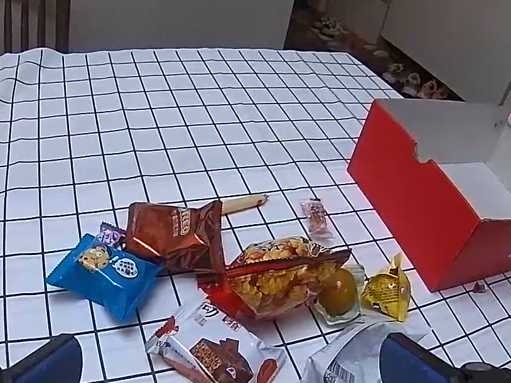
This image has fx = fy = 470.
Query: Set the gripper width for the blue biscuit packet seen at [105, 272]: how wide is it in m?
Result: About 0.050 m.
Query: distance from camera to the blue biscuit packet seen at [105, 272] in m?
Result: About 0.358 m.
